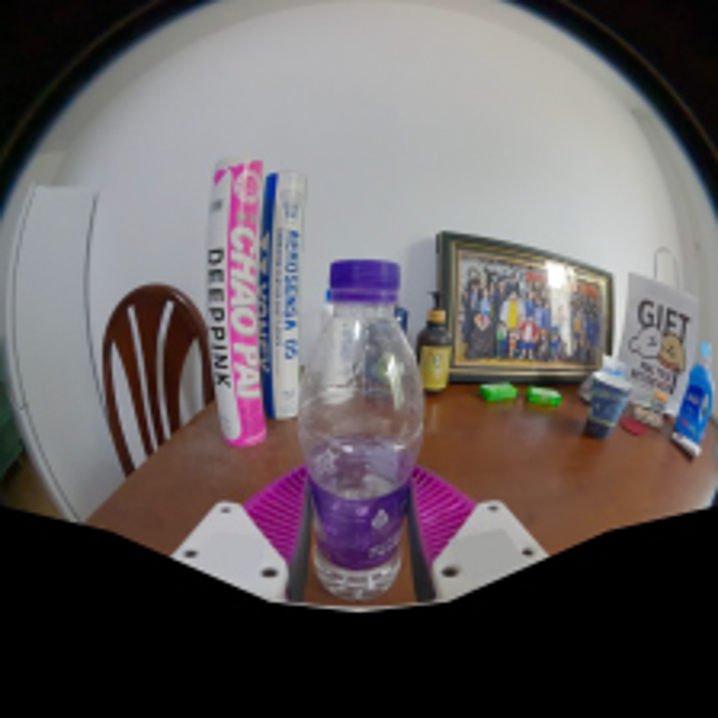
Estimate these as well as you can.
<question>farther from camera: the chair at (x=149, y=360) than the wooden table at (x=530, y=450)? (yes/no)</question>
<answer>Yes</answer>
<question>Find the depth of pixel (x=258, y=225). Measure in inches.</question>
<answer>12 inches</answer>
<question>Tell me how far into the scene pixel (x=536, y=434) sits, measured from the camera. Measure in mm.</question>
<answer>396 millimetres</answer>
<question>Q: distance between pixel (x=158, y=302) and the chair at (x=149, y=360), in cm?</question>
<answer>15 centimetres</answer>
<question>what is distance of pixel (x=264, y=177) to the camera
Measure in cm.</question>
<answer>57 centimetres</answer>
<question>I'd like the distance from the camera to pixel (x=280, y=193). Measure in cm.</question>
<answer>34 centimetres</answer>
